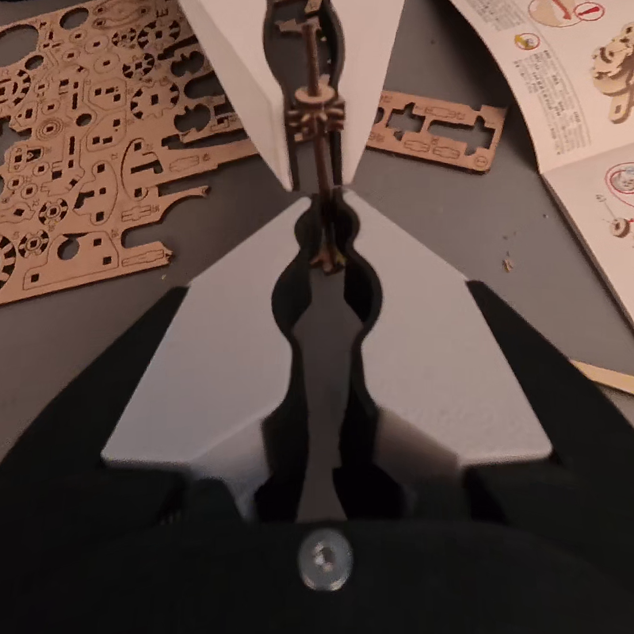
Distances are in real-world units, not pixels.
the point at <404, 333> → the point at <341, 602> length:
4.3 cm
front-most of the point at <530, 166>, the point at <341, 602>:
The point at <341, 602>
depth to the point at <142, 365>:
8.2 cm
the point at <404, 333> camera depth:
8.5 cm
